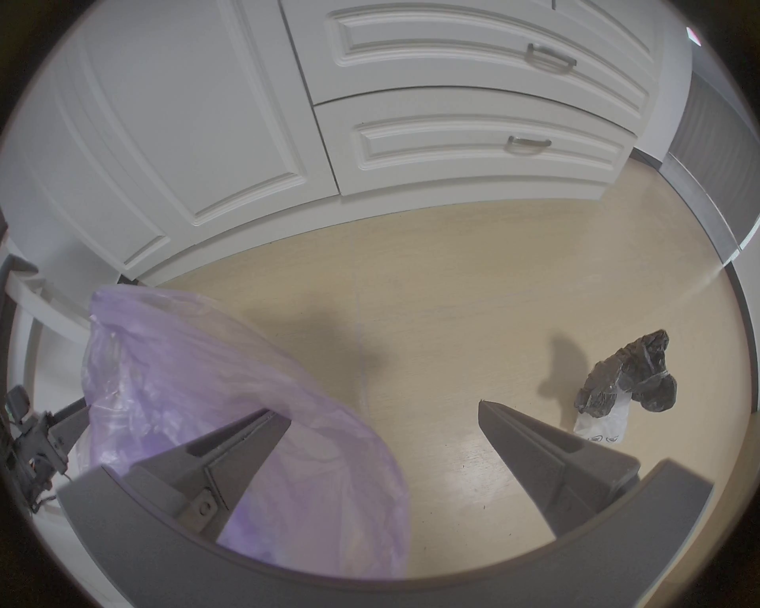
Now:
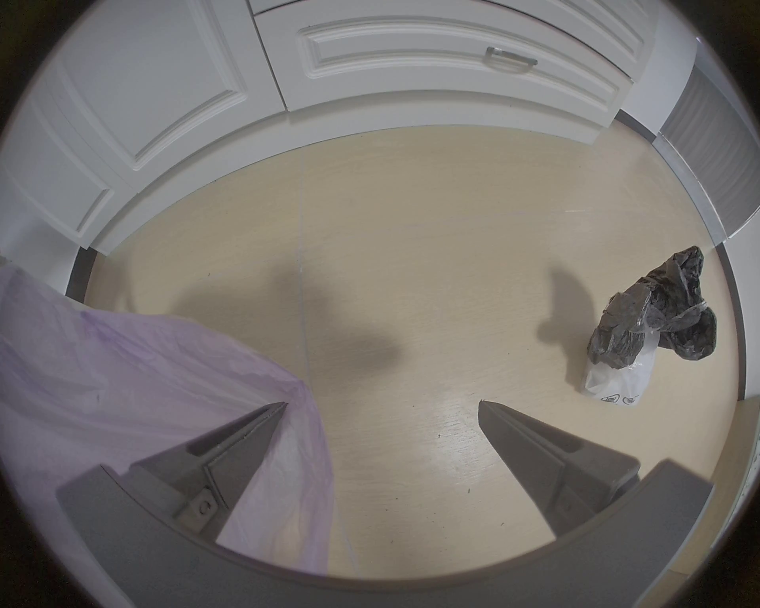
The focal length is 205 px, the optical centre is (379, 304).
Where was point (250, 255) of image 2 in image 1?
[314, 322]
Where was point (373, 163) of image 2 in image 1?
[412, 246]
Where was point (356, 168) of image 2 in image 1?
[398, 250]
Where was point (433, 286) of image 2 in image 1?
[461, 357]
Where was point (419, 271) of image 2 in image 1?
[451, 345]
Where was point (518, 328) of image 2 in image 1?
[523, 388]
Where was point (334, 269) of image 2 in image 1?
[387, 341]
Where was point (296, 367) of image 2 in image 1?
[358, 415]
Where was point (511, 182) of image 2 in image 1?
[524, 260]
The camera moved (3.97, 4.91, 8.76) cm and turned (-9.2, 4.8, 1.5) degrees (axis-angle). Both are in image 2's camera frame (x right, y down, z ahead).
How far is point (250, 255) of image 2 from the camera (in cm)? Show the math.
Same point in image 1: (314, 322)
Lens distortion: too large to triangulate
Estimated depth ≈ 26.0 cm
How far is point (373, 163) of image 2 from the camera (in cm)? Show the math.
Same point in image 1: (412, 246)
Lens distortion: too large to triangulate
Estimated depth ≈ 29.9 cm
